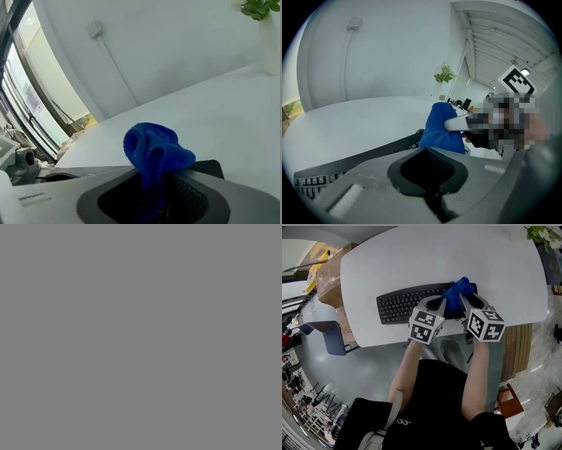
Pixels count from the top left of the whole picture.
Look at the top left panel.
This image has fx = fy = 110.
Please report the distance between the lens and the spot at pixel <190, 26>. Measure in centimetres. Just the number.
43.3

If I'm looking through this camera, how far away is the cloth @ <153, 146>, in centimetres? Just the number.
9.6

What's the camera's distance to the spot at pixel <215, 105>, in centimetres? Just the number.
24.1

